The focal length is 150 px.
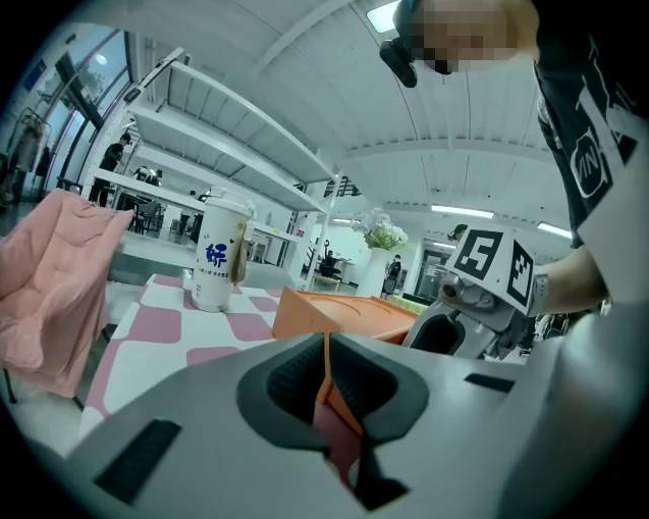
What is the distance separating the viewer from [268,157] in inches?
60.73

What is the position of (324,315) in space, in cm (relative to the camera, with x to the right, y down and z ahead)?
(0.0, 5.6, 15.0)

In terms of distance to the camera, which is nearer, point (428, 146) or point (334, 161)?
point (428, 146)

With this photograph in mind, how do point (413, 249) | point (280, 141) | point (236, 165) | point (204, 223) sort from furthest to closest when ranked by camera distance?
1. point (413, 249)
2. point (280, 141)
3. point (236, 165)
4. point (204, 223)

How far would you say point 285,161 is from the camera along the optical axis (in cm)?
156.7

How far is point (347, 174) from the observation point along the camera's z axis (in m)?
2.694

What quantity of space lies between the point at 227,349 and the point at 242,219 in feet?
0.592

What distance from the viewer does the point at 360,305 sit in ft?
0.938

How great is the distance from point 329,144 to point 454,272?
2696 mm

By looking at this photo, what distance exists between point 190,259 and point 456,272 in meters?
1.369

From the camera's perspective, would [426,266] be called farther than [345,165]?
Yes

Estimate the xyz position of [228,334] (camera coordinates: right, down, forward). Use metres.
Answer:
(-0.131, 0.104, 0.179)

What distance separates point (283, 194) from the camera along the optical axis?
1.464 metres

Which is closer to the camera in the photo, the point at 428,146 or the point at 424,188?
the point at 428,146

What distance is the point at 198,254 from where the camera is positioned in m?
0.200

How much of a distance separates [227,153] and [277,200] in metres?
0.939

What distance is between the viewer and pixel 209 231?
19.6cm

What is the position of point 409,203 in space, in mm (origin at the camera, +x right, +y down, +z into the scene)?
(2166, -1439, 3527)

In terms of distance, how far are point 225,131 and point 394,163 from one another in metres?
2.599

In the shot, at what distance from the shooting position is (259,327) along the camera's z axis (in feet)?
0.746

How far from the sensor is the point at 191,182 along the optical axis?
13.926 ft

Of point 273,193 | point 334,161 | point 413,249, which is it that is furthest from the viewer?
point 413,249

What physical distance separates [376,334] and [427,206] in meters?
4.185
